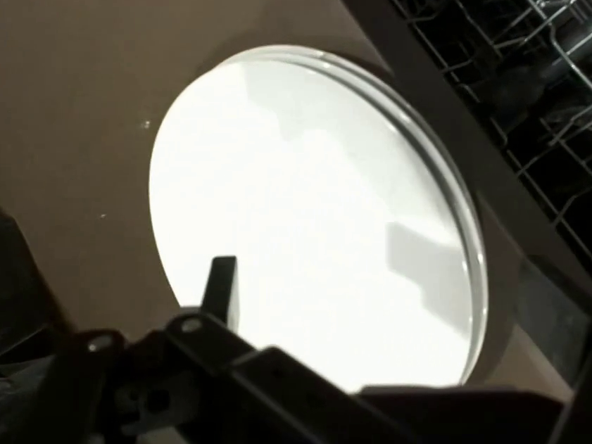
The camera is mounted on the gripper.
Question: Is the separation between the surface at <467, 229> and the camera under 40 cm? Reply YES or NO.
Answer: YES

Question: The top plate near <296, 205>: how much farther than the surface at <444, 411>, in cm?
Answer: about 16.8 cm

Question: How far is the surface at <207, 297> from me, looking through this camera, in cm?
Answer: about 13.0 cm

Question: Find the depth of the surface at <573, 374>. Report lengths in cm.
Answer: about 13.4 cm

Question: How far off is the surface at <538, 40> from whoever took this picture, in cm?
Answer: about 47.2 cm

